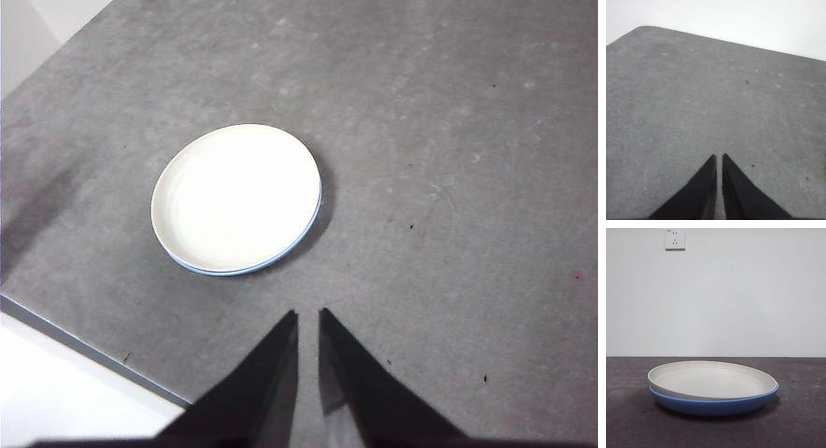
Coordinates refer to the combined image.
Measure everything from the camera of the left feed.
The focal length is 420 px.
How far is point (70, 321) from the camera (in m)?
0.474
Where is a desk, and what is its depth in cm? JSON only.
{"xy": [448, 141], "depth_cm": 51.1}
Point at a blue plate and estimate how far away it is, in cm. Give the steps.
Location: (278, 254)
Opposite edges: (166, 252), (306, 147)
Apparent size = √((306 - 166)² + (252 - 147)²) = 175 px
True size ≈ 20.0 cm
Distance from the camera = focal length · true size / apparent size = 420 · 20.0 / 175 = 48.0 cm
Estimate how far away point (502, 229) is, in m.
0.435
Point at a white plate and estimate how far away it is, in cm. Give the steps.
Location: (235, 196)
Opposite edges: (161, 243), (312, 156)
Apparent size = √((312 - 161)² + (243 - 156)²) = 174 px
True size ≈ 19.9 cm
Distance from the camera = focal length · true size / apparent size = 420 · 19.9 / 174 = 48.0 cm
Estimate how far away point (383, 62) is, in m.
0.615
